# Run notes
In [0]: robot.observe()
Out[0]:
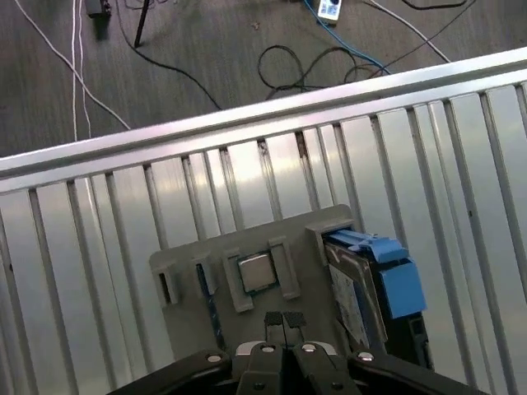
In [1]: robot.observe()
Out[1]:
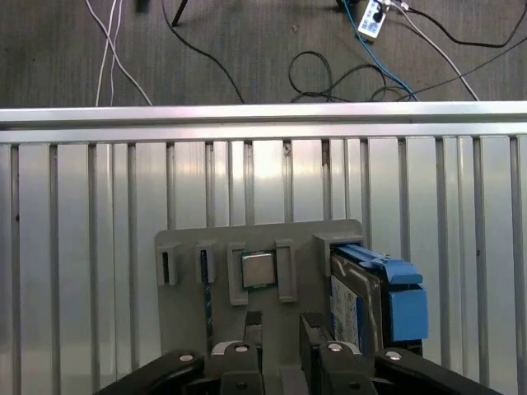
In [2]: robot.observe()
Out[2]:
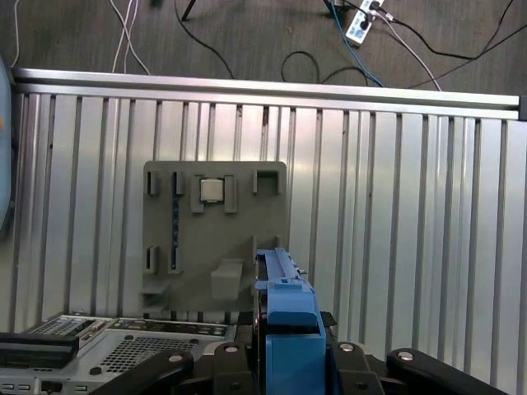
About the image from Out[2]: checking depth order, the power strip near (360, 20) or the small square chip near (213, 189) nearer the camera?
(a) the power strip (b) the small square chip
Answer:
b
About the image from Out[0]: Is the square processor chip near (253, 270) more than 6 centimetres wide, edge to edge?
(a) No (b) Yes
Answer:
a
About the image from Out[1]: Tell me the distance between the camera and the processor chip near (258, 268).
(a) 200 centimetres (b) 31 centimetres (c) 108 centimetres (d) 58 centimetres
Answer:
b
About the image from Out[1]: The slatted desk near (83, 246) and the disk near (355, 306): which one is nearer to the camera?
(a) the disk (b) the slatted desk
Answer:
a
